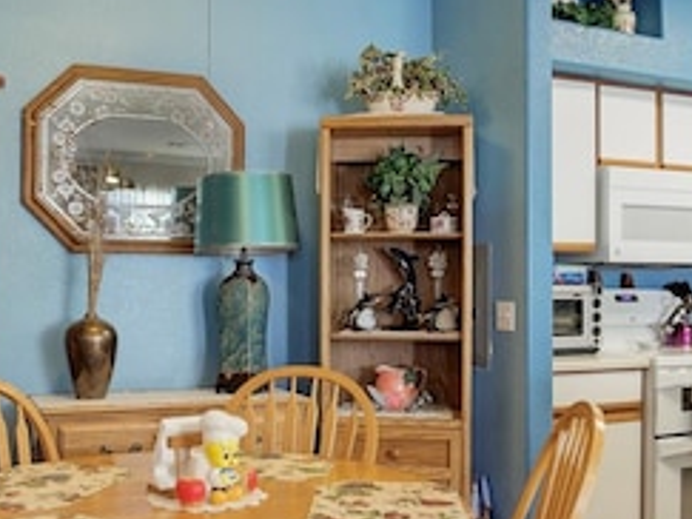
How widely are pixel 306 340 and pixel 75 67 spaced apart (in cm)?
134

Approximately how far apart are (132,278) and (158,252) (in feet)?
0.44

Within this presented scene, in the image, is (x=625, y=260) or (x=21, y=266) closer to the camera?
(x=21, y=266)

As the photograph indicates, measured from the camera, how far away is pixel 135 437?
2.84 metres

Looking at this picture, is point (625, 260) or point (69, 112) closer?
point (69, 112)

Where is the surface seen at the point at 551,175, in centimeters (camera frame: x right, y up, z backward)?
(78, 31, -339)

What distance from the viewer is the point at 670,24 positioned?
3908 mm

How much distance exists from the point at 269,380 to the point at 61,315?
3.35 feet

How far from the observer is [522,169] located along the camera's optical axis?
3271 millimetres

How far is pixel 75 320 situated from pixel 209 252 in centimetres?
54

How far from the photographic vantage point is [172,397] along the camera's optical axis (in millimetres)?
3019

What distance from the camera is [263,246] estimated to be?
3104 mm

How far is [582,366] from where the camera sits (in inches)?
136

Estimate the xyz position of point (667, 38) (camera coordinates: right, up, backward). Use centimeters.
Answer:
(139, 95, -389)

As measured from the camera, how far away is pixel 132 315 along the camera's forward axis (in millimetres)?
3249

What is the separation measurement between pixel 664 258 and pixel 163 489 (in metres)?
2.84

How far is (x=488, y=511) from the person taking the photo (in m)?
3.35

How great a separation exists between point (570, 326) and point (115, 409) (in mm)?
1941

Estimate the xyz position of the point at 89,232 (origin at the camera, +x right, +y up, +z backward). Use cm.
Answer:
(-92, 9, -315)

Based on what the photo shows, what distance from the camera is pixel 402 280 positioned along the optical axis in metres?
3.57
